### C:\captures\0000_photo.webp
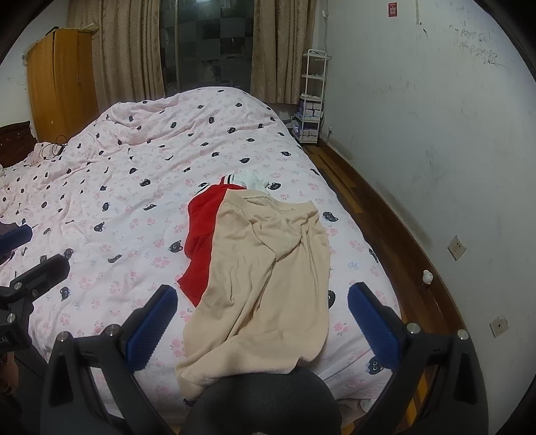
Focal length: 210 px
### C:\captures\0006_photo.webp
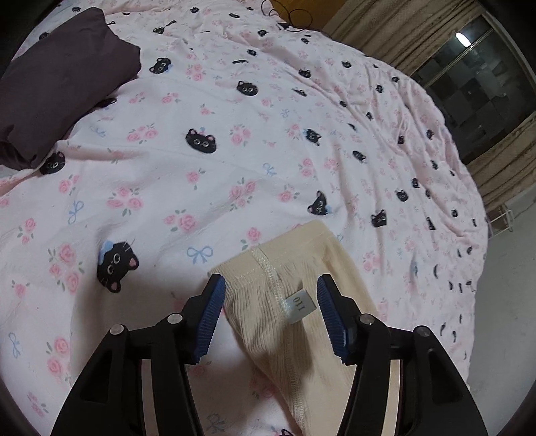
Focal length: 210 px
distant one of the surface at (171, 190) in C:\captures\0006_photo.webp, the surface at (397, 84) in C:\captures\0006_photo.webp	The surface at (397, 84) in C:\captures\0006_photo.webp
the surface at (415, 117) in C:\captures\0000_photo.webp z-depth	815 mm
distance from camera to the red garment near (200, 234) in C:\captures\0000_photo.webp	340 mm
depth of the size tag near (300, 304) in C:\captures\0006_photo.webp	134 mm
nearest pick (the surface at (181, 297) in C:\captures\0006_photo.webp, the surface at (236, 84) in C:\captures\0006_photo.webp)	The surface at (181, 297) in C:\captures\0006_photo.webp
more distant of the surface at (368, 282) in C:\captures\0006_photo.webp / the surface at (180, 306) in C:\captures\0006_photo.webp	The surface at (368, 282) in C:\captures\0006_photo.webp
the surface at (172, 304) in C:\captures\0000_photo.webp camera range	96 mm
